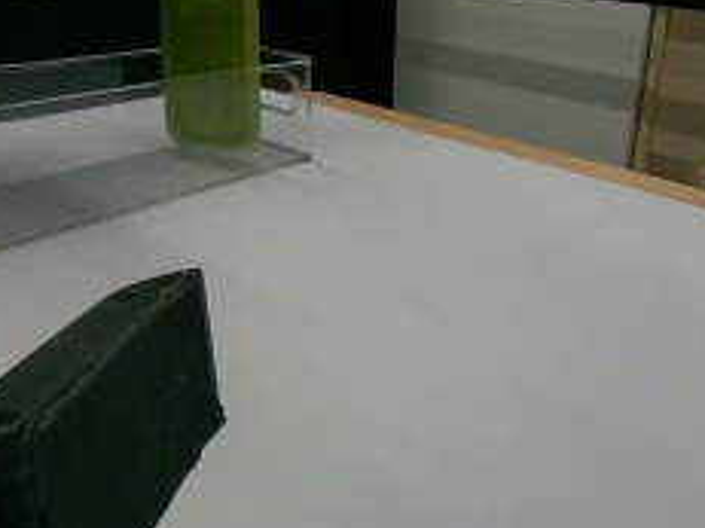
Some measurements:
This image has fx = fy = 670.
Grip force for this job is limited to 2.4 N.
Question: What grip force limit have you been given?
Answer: 2.4 N

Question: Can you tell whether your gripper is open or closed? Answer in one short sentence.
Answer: I can't tell for sure, because only one dark finger is in view.

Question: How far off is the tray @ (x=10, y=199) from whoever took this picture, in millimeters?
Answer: 376 mm.

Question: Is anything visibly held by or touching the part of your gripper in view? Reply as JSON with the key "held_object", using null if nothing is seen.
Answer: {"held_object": null}

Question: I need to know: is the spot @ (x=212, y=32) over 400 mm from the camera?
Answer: Yes.

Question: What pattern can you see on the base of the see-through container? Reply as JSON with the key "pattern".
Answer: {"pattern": "thin parallel lines"}

